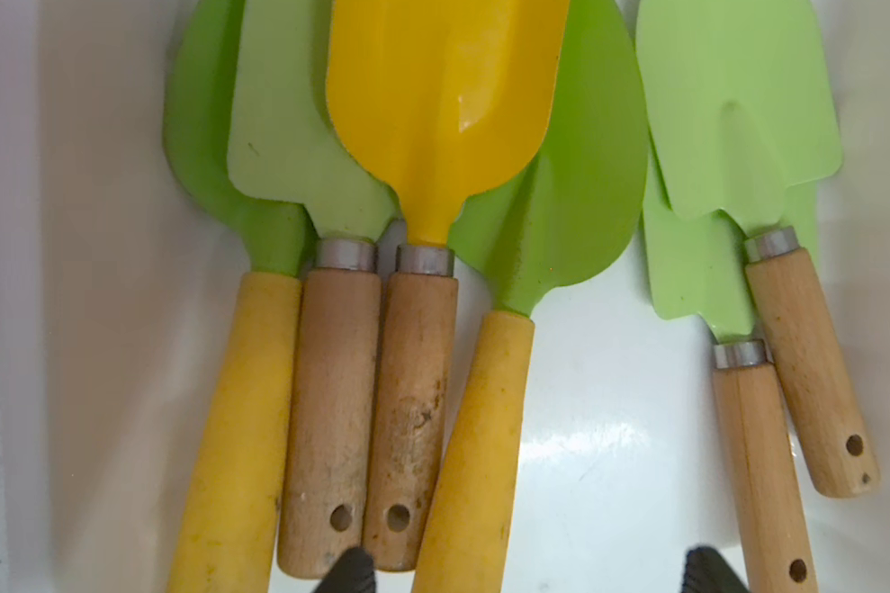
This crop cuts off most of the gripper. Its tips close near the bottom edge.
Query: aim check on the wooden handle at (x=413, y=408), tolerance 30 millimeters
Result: no
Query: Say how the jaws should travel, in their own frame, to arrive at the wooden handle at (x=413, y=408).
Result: left 32 millimeters / down 30 millimeters / forward 73 millimeters
